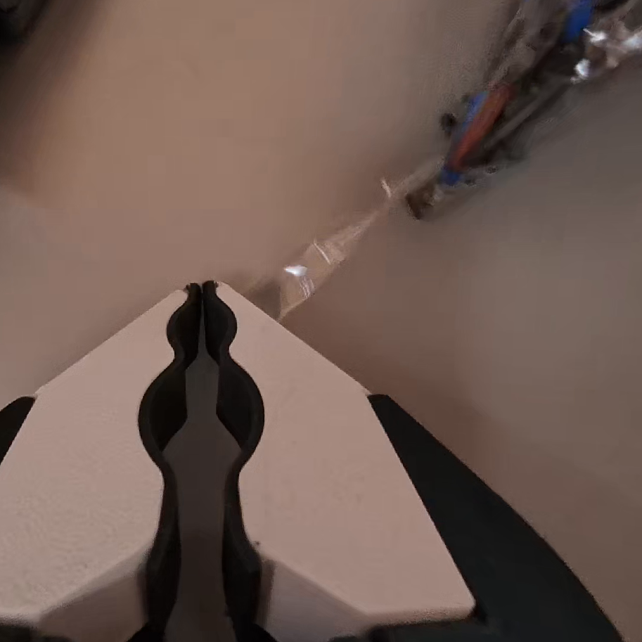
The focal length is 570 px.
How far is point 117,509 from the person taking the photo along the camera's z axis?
2.75 inches

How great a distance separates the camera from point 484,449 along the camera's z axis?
18.3cm

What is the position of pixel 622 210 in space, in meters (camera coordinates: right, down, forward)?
(0.091, -0.034, 0.206)

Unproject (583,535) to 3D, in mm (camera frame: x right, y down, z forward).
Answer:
(77, 67, 192)

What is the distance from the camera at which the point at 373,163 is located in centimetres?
17.7

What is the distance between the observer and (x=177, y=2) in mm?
160

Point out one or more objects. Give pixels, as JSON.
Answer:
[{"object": "clear parts bag", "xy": [582, 24]}]

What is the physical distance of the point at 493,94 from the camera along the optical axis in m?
0.147

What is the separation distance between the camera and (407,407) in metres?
0.175

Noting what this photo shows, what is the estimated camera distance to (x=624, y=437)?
7.86 inches

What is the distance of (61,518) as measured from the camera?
0.067 m
